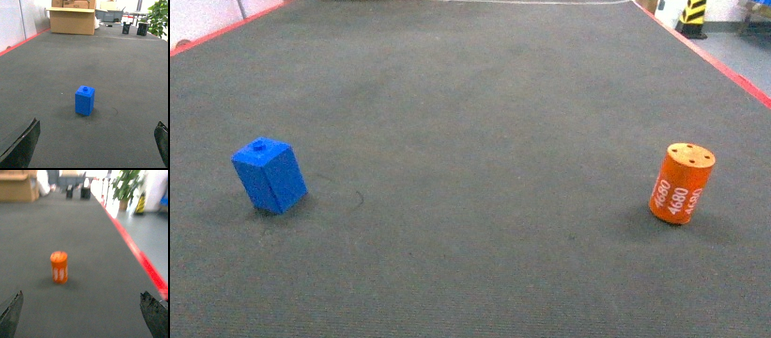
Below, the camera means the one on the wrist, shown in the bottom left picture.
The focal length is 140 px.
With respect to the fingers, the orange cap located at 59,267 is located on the left.
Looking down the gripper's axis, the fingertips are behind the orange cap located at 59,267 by 22.5 cm.
